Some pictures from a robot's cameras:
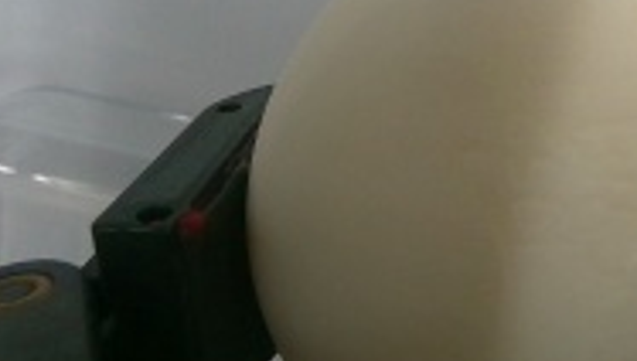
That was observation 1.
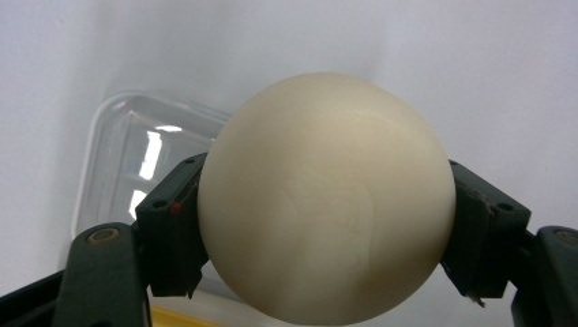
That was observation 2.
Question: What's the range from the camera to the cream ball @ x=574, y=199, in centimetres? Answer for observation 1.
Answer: ~7 centimeters.

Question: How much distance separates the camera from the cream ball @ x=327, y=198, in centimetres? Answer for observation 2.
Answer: ~7 centimeters.

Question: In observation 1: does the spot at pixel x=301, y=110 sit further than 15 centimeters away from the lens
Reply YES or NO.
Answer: NO.

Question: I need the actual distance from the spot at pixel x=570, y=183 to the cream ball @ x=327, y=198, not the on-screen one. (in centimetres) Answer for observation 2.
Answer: ~17 centimeters.

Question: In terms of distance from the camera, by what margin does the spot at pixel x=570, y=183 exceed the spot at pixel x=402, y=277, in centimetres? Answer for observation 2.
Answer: ~9 centimeters.

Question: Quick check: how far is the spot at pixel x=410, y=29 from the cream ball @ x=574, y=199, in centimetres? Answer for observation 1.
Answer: ~2 centimeters.

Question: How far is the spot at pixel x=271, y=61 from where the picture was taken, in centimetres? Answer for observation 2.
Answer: ~15 centimeters.

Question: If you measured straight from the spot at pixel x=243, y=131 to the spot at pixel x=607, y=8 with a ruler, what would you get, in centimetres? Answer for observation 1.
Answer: ~5 centimeters.

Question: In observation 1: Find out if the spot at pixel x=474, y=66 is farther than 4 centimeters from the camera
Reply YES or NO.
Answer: YES.

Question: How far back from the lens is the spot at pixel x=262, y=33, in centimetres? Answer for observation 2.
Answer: ~15 centimeters.

